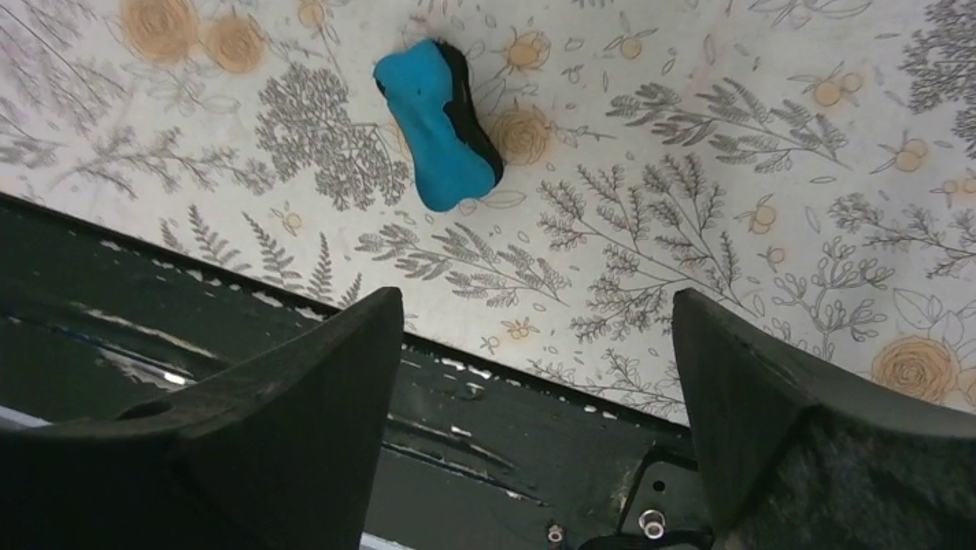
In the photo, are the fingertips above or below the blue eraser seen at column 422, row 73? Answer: Below.
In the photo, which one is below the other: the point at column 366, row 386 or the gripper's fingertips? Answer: The point at column 366, row 386.
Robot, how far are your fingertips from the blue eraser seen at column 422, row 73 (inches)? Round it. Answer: 6 in.
